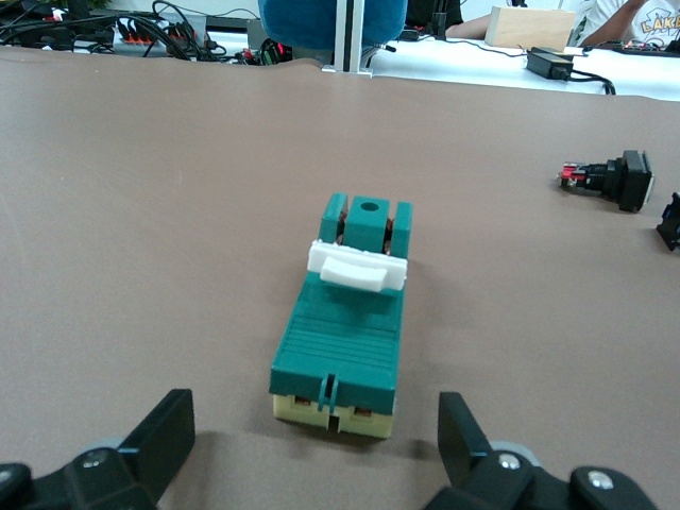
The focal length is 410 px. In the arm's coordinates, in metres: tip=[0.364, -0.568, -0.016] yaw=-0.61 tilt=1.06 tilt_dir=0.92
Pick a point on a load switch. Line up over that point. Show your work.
Load switch: pixel (342, 318)
Where the gripper would land: (317, 415)
Error right in the picture ~ 0.008 m
Error up in the picture ~ 0.017 m
Picture right, in the arm's axes = (cos(yaw), sin(yaw)) = (cos(-0.61), sin(-0.61)) = (0.820, -0.573)
Picture up, in the arm's axes = (-sin(yaw), cos(yaw)) = (0.573, 0.820)
Move = error right * picture right + error up * picture up = 0.008 * (0.820, -0.573) + 0.017 * (0.573, 0.820) = (0.016, 0.009) m
Target = tip + move = (0.364, -0.568) + (0.016, 0.009) = (0.380, -0.559) m
Length of the move = sqrt(0.016**2 + 0.009**2) = 0.018 m
Lined up to begin with (within 0.02 m)? 0.018 < 0.02, so yes
